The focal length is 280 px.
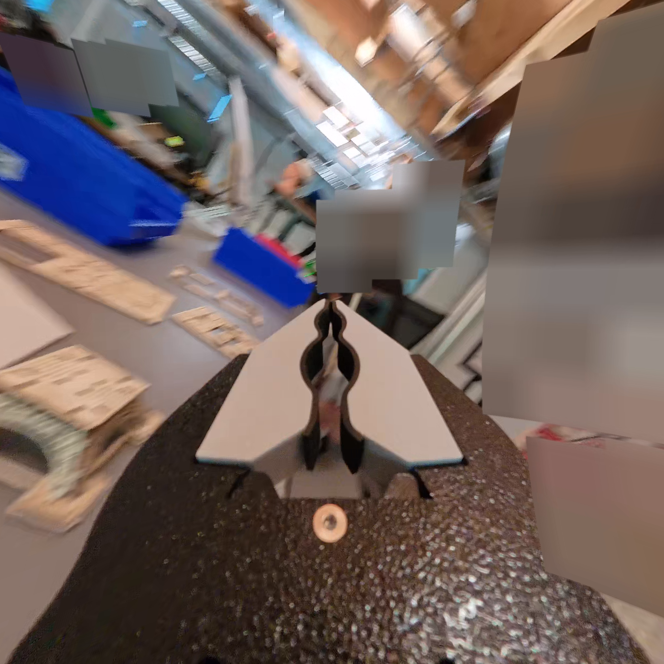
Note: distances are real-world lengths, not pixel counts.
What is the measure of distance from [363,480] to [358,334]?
0.977 feet

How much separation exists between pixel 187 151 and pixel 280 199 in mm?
2997

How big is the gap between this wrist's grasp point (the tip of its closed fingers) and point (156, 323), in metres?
0.25

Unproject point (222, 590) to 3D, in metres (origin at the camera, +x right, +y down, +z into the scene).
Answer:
(-0.017, 0.039, 0.042)

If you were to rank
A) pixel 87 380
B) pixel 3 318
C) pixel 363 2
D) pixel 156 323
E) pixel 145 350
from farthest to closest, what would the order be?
pixel 363 2, pixel 156 323, pixel 145 350, pixel 3 318, pixel 87 380

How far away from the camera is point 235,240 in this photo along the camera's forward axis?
73.4cm

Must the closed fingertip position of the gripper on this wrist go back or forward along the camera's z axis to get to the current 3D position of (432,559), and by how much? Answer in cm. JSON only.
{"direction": "back", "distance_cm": 10.7}

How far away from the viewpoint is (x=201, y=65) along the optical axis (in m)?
4.94

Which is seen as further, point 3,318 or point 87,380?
point 3,318

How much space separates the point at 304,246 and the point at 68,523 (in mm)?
4448

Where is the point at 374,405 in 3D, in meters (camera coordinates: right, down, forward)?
(0.012, 0.021, 0.078)

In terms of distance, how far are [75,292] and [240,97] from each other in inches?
45.32

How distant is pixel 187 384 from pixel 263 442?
22.8 cm

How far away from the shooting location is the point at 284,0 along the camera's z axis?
2.67m

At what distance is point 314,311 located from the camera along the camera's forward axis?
122 mm

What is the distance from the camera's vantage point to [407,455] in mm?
65

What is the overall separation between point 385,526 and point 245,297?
61.6 cm

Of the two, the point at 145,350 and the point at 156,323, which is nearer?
the point at 145,350

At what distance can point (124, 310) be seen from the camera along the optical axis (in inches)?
11.51

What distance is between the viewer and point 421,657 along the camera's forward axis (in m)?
0.04

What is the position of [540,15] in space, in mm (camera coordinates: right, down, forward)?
(1633, -2489, 2187)

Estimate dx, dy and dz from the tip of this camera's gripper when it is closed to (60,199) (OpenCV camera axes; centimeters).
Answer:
(-34.7, -15.5, 20.3)

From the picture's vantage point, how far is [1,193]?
336mm

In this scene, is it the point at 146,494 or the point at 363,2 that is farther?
the point at 363,2

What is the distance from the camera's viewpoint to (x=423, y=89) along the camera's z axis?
3.39m

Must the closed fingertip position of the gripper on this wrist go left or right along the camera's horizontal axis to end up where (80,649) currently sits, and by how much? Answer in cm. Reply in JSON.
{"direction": "left", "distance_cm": 3.4}

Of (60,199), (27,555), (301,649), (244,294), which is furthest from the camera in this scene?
(244,294)
